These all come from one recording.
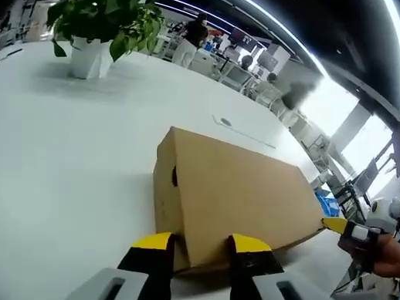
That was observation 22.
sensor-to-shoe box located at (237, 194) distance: 0.15 m
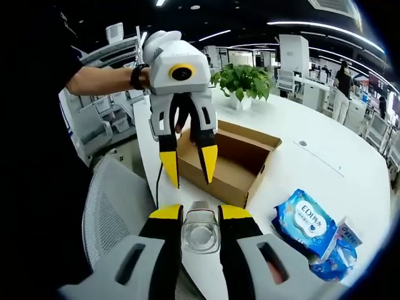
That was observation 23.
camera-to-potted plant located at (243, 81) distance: 0.63 m
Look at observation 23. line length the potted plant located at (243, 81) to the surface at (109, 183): 0.74 m
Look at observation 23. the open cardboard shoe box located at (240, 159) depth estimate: 0.41 m
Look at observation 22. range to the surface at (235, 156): 0.18 m
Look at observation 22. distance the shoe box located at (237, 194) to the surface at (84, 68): 0.49 m
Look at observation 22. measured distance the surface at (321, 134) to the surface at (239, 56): 2.96 m
